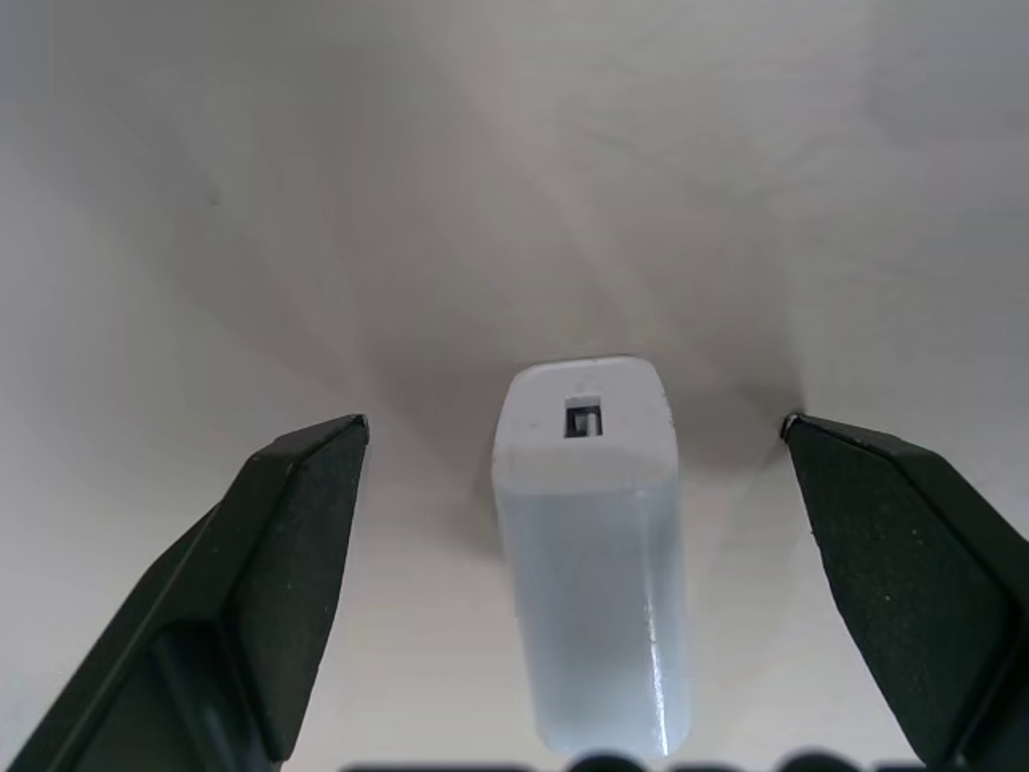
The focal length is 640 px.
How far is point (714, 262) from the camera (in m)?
0.092
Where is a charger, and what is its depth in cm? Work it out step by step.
Position in the image: (592, 565)
Endpoints: (509, 565), (681, 558)
Size in pixels = √((681 - 509)² + (565 - 558)²) = 172 px
True size ≈ 2.4 cm
Depth = focal length · true size / size in pixels = 640 · 2.4 / 172 = 8.9 cm
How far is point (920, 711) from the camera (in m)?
0.071
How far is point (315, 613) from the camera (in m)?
0.077
